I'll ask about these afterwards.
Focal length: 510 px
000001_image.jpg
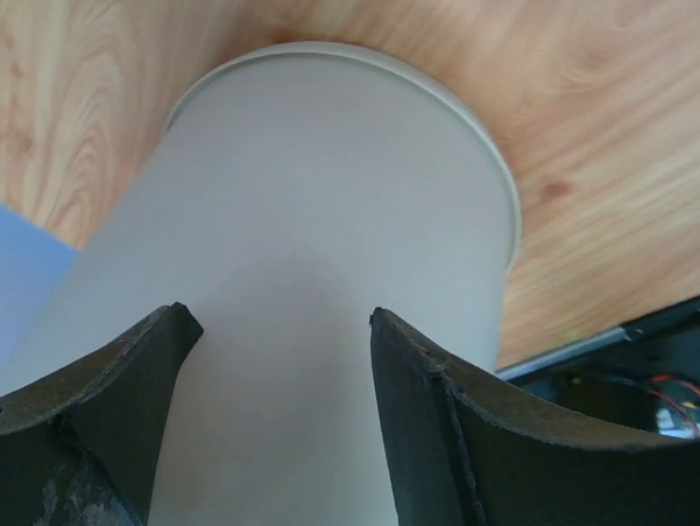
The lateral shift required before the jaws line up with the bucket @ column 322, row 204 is 1.8 centimeters to the right.
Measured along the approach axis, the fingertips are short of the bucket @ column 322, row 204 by 5.4 centimeters.
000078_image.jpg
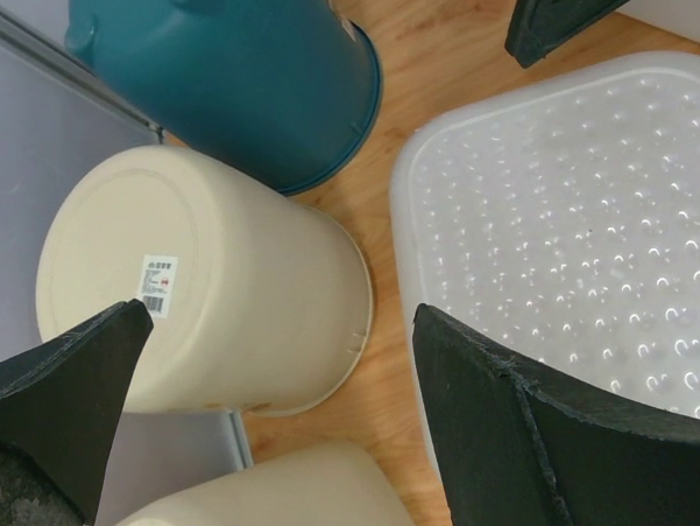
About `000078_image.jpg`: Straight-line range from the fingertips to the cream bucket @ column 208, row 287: 18.3 centimeters.
